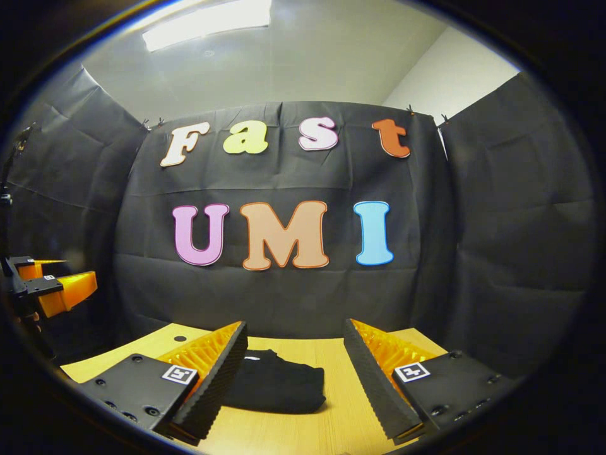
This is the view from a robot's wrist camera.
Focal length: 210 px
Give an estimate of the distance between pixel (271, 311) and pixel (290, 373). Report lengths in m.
0.343 m

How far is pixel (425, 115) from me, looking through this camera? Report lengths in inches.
43.3 in

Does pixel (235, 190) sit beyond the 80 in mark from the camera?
nope

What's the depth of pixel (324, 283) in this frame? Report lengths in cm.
80.8 cm

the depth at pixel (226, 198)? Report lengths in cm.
88.6 cm

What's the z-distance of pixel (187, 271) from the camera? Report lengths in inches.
31.7 in

